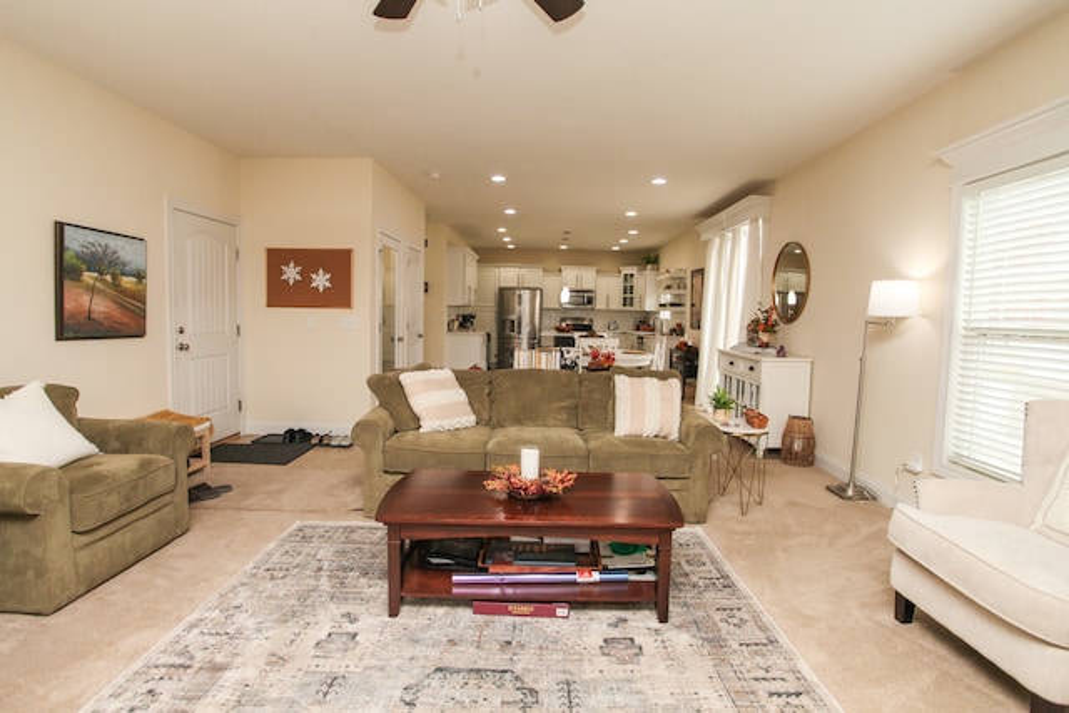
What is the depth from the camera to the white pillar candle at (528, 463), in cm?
228.7
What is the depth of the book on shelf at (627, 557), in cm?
230.3
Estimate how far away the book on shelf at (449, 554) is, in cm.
229.9
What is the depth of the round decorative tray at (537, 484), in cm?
226.0
